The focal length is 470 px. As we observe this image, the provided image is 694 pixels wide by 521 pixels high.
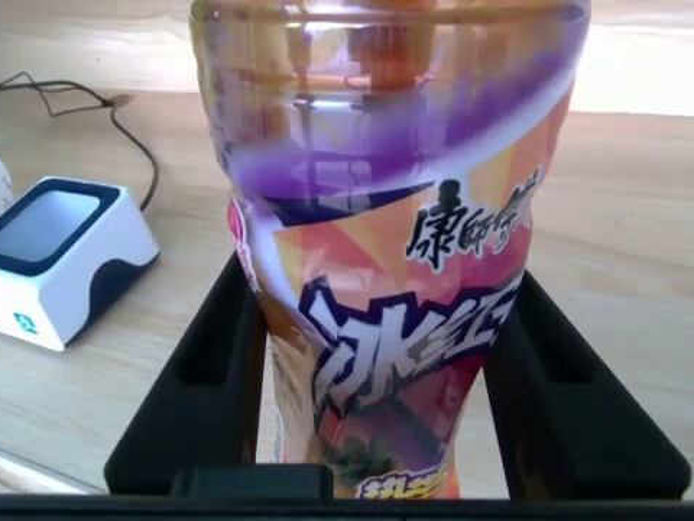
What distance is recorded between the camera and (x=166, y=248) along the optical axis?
0.401 meters

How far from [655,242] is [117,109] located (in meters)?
0.659

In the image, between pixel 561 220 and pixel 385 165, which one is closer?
pixel 385 165

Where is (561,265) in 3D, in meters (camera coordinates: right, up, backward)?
(0.154, -0.004, -0.343)

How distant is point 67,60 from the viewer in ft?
2.346

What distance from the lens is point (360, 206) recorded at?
0.071 metres

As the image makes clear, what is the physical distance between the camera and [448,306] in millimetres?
82

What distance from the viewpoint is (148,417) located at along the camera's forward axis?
74mm

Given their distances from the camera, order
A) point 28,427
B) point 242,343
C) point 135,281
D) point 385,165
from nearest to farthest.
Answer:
point 385,165 → point 242,343 → point 28,427 → point 135,281

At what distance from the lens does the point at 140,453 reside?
0.068 m

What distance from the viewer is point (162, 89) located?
0.694 metres

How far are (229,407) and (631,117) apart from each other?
54.8 centimetres

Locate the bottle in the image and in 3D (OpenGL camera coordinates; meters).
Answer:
(395,261), at (0.008, 0.000, -0.075)

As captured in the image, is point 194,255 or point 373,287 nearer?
point 373,287

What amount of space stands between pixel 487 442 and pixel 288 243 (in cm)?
21.5

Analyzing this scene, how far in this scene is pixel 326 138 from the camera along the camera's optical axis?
6.4 centimetres

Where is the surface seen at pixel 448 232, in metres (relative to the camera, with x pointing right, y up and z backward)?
(0.015, 0.004, -0.073)

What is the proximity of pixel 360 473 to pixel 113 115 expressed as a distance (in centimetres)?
67.2
